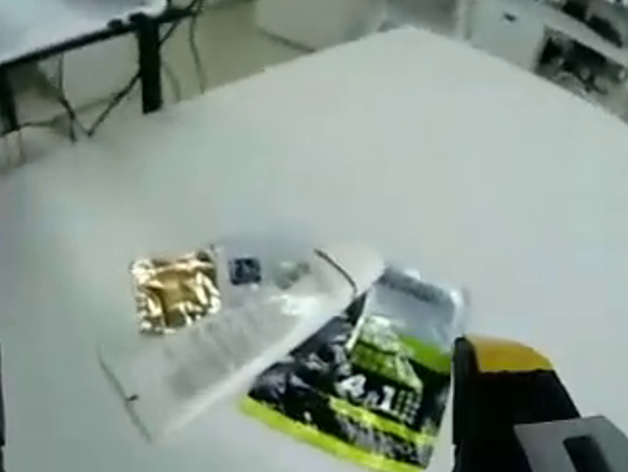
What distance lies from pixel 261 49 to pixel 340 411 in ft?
8.375

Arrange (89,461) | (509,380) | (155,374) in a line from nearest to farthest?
(509,380), (89,461), (155,374)

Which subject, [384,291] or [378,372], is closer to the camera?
[378,372]

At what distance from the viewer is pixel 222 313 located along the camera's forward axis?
24.9 centimetres

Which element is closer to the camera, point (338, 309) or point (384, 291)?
point (338, 309)

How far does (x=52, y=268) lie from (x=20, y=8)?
1.034ft

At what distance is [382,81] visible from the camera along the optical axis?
60.4 cm

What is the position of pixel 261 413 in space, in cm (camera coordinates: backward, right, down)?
(-22.4, -2.6, 10.5)

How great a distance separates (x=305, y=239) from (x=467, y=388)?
0.785ft

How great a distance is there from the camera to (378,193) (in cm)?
39.4

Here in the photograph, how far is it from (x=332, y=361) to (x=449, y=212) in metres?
0.206

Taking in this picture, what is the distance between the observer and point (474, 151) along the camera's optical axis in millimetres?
490

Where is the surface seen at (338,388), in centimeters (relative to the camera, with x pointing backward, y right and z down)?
(-24.3, 1.8, 9.5)

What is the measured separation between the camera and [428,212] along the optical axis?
0.385 metres

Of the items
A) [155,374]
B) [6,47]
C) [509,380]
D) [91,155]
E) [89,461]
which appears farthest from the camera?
[91,155]

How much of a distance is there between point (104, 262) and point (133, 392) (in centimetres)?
11.1

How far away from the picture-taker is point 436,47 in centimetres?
81.7

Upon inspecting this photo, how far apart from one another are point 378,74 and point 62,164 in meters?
0.497

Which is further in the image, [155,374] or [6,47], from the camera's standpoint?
[6,47]

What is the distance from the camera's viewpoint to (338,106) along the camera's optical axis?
51.2 centimetres

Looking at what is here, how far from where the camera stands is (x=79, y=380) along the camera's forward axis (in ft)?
0.689

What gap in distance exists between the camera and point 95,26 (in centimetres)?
29.8

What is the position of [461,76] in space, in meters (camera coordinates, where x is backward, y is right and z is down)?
(-0.700, 0.291, -0.285)
